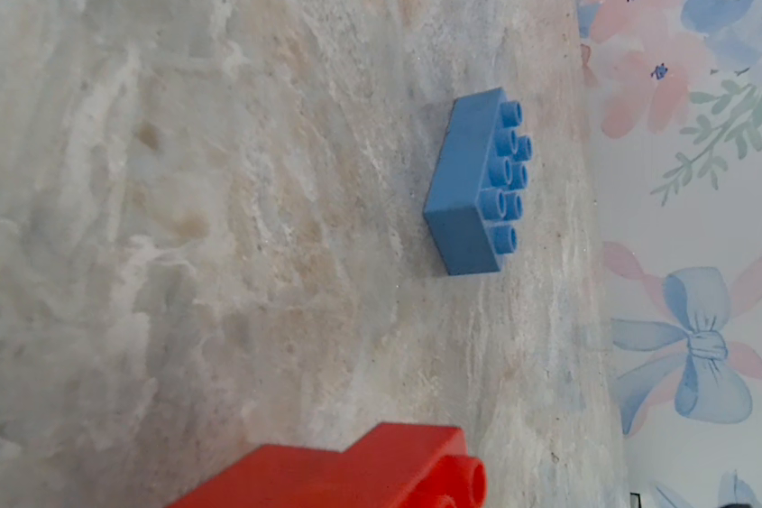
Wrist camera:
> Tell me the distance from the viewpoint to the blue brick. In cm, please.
About 20.7 centimetres
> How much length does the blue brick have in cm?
About 6.9 centimetres
